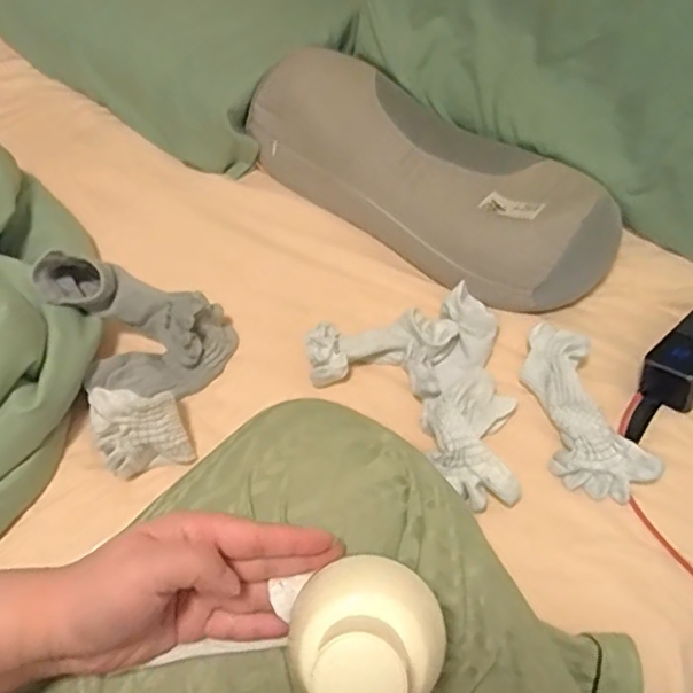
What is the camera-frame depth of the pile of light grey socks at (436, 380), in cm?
62.1
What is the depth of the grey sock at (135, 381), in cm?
64.0
